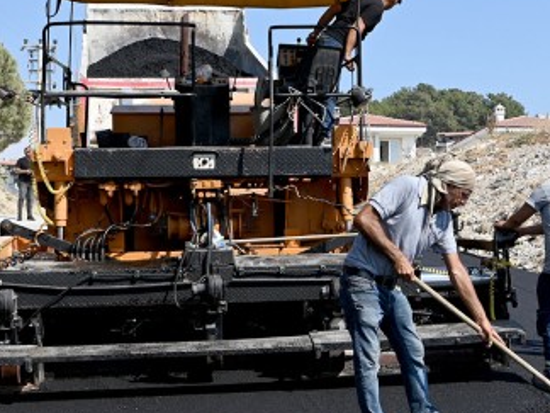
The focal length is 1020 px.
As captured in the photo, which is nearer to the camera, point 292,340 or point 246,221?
point 292,340

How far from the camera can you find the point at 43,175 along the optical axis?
6815mm

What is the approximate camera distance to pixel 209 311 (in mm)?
6196

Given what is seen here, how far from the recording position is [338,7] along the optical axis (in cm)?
790

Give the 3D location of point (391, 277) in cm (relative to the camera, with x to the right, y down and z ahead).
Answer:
(58, 36, 507)

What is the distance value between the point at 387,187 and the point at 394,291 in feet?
1.74

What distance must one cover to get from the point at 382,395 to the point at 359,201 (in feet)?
5.56

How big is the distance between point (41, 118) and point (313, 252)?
211 cm

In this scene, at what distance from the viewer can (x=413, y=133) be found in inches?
2168

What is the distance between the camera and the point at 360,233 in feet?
16.7

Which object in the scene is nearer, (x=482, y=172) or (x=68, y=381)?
(x=68, y=381)

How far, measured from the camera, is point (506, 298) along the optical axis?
6972 mm

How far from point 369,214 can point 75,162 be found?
2.49 metres

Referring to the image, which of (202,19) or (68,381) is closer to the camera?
(68,381)

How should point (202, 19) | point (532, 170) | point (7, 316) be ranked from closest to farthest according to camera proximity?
point (7, 316)
point (202, 19)
point (532, 170)

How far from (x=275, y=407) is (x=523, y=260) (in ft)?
37.9

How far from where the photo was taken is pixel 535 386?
6445 millimetres

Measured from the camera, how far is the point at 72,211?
732 centimetres

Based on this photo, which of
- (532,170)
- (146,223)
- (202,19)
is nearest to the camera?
(146,223)

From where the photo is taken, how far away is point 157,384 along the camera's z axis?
259 inches

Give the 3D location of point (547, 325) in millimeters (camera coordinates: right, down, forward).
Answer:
(1742, 759, 6452)

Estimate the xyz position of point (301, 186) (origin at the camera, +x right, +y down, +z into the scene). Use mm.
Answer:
(192, -147, 7410)

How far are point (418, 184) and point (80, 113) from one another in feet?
11.5
